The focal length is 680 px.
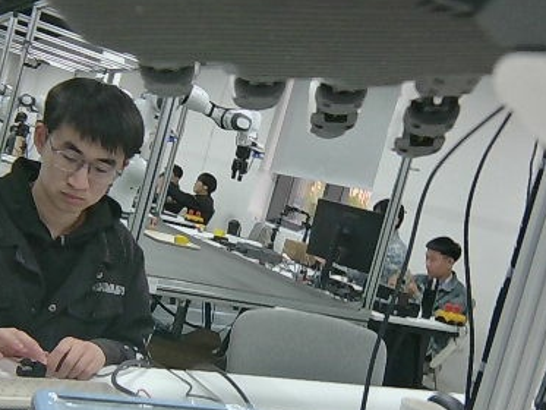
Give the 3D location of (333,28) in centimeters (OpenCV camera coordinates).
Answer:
(0.8, -2.4, 9.3)

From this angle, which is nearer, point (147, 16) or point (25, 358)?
point (147, 16)

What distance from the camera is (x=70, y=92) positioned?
1.220 meters

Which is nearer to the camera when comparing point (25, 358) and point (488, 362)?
point (488, 362)

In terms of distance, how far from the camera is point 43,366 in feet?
3.568

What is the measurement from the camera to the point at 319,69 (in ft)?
0.340

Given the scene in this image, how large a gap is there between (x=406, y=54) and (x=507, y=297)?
0.722 meters

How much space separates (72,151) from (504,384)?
2.735ft

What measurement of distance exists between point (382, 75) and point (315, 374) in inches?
61.01

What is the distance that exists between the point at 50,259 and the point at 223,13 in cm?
133.5

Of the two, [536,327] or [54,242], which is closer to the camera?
[536,327]

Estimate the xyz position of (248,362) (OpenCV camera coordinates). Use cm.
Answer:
(-5.5, 35.0, 148.8)

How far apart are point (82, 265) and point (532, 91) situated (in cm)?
135.8

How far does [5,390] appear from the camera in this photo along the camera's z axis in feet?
3.068

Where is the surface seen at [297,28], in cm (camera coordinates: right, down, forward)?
(0.3, -2.4, 9.4)

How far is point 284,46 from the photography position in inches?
3.87

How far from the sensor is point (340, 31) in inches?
3.69

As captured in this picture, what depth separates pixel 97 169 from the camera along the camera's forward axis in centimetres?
123.5

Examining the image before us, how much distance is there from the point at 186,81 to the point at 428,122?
0.079m

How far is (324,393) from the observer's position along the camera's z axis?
1457 millimetres

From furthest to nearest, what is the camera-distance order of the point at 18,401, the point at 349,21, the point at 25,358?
the point at 25,358 → the point at 18,401 → the point at 349,21

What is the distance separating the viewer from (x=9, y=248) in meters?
1.295

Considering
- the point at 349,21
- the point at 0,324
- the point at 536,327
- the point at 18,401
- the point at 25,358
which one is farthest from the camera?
the point at 0,324
